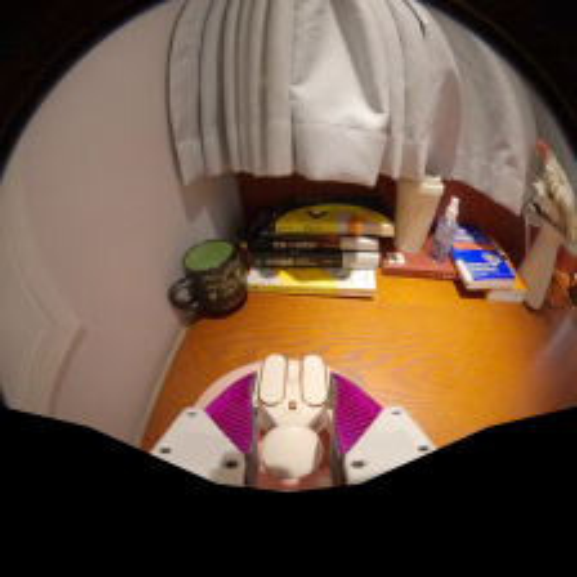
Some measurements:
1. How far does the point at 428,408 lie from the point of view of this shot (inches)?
The depth is 8 inches.
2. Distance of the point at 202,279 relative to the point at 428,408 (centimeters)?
Around 34 centimeters.
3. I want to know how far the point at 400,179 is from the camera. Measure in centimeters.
The point at 400,179 sits about 32 centimeters away.
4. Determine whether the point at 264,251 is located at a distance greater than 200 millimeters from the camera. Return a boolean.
true
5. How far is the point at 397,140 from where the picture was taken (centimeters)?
Depth: 21 centimeters.
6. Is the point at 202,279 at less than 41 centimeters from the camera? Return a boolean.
true
